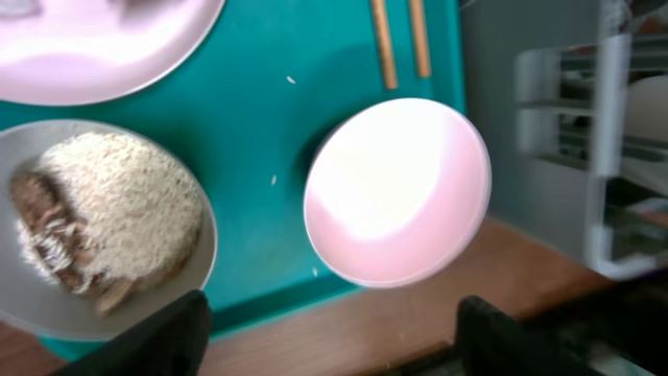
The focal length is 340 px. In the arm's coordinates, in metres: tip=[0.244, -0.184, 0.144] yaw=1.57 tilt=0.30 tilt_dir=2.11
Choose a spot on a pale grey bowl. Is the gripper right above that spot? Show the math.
Pale grey bowl: at (43, 309)
Where the gripper would land: (278, 176)
Error right in the picture ≈ -0.131 m
Error up in the picture ≈ -0.057 m
Picture right, in the arm's axes = (cos(yaw), sin(yaw)) = (cos(1.57), sin(1.57)) = (0.001, 1.000)
Picture up, in the arm's axes = (-sin(yaw), cos(yaw)) = (-1.000, 0.001)
Move = error right × picture right + error up × picture up = -0.131 × (0.001, 1.000) + (-0.057) × (-1.000, 0.001) = (0.057, -0.131) m
Target = tip + move = (0.244, -0.184) + (0.057, -0.131) = (0.301, -0.315) m
Length of the move = √(0.057² + (-0.131)²) = 0.143 m
Lined up (within 0.02 m)? 0.143 ≥ 0.02, so no
